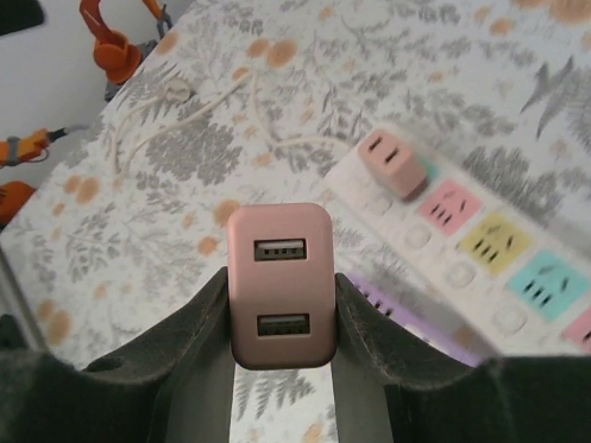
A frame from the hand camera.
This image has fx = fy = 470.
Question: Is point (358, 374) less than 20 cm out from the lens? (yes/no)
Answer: Yes

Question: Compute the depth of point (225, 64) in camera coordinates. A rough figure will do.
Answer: 58 cm

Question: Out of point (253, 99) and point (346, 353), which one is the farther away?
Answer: Point (253, 99)

